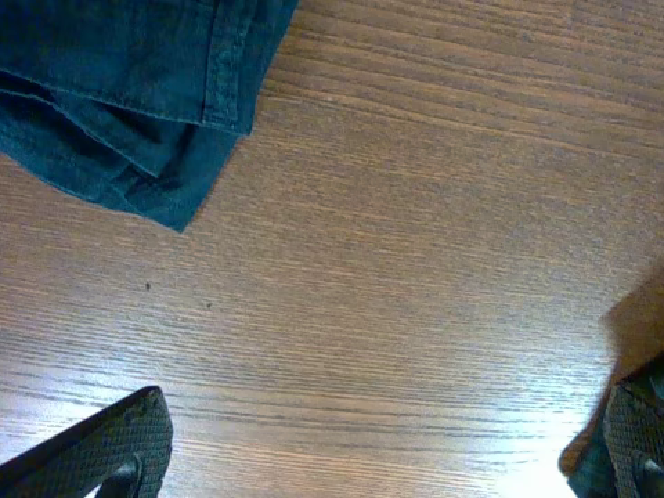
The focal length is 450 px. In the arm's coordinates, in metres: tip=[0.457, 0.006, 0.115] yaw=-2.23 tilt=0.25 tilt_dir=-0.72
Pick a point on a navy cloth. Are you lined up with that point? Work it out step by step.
Navy cloth: pixel (105, 87)
Spot straight below the gripper: (385, 268)
Offset right in the picture ≈ -0.102 m
Offset up in the picture ≈ 0.076 m
Picture right, in the arm's axes = (cos(yaw), sin(yaw)) = (cos(-2.23), sin(-2.23)) = (-0.612, -0.790)
Picture up, in the arm's axes = (-sin(yaw), cos(yaw)) = (0.790, -0.612)
Move = offset right · picture right + offset up · picture up = -0.102 · (-0.612, -0.790) + 0.076 · (0.790, -0.612) = (0.122, 0.034) m
Goal = tip + move = (0.457, 0.006) + (0.122, 0.034) = (0.579, 0.040) m
Distance to move = √(0.122² + 0.034²) = 0.127 m
Lined up (within 0.02 m)? 0.127 ≥ 0.02, so no
